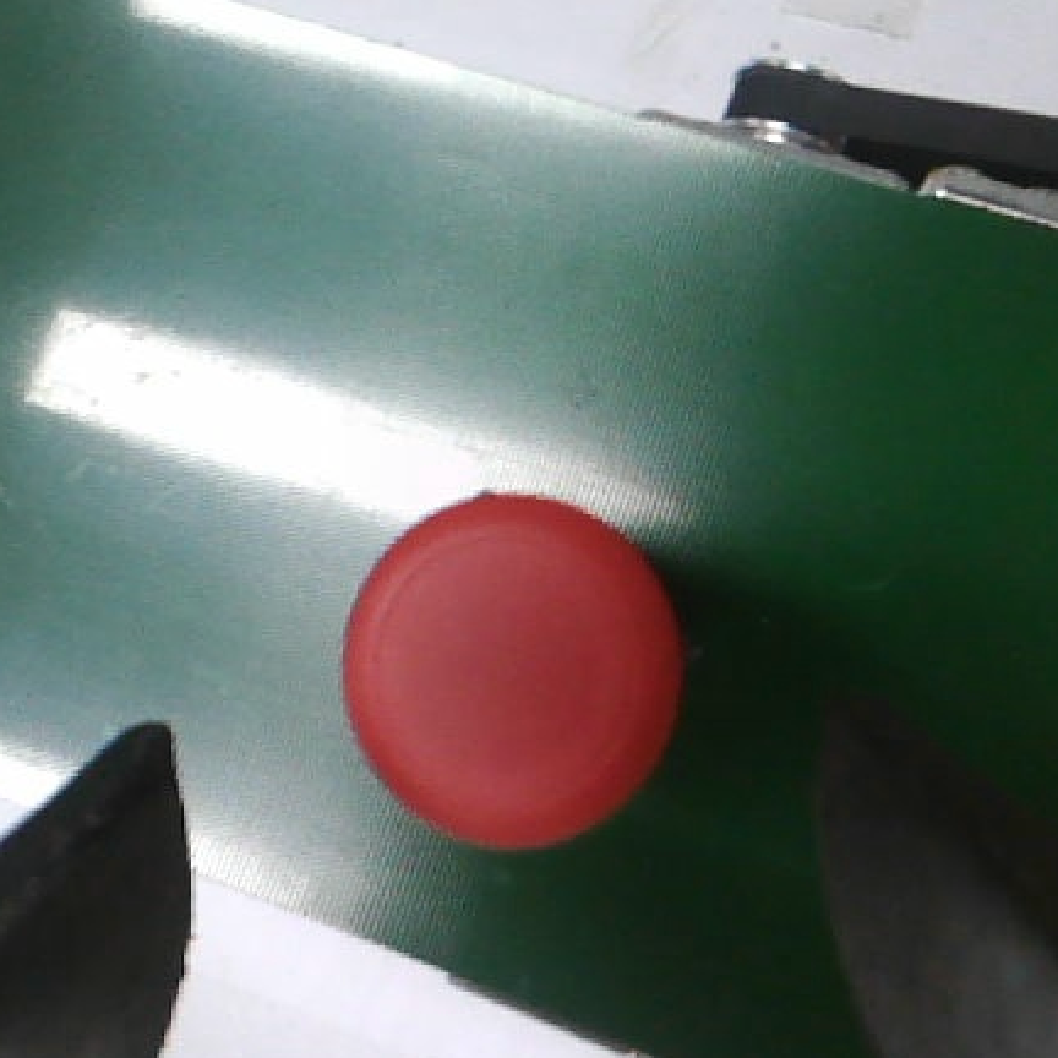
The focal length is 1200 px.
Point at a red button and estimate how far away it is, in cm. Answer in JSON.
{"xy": [510, 640], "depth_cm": 14.6}
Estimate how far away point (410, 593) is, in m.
0.148
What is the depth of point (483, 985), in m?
0.203
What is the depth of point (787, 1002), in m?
0.197
